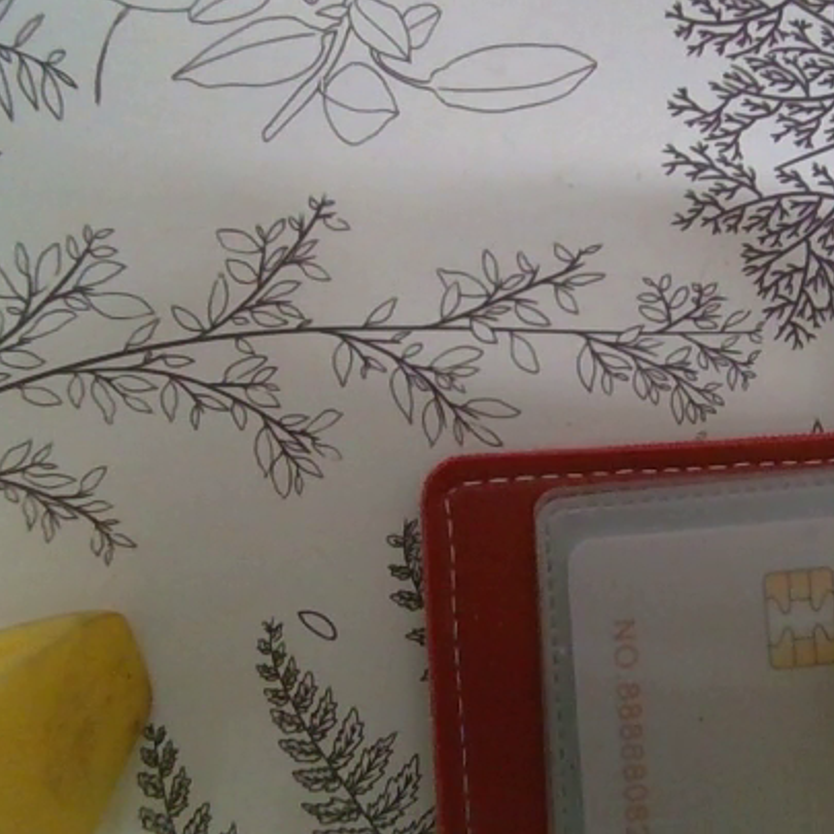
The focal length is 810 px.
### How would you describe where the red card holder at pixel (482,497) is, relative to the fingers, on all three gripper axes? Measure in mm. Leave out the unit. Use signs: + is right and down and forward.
[-5, -14, 8]

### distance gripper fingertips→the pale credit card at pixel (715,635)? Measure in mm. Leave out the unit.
22

